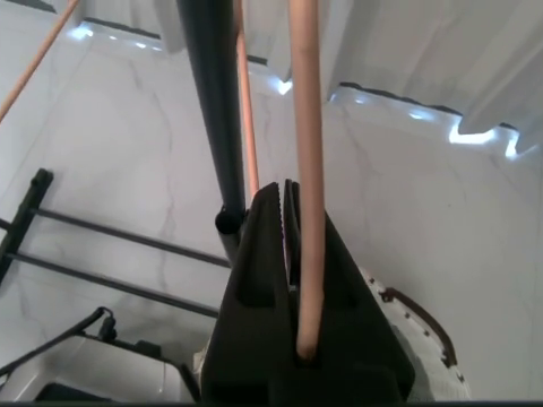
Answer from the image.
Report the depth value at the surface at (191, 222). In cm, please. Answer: ~109.7 cm
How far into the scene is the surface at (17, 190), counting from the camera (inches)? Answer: ~43.2 in
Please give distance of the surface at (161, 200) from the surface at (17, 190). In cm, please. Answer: ~45.6 cm
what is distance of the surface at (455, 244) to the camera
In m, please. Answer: ~1.120 m
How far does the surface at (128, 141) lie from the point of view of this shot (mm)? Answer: ~1172 mm
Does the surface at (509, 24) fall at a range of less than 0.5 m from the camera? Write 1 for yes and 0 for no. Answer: 0
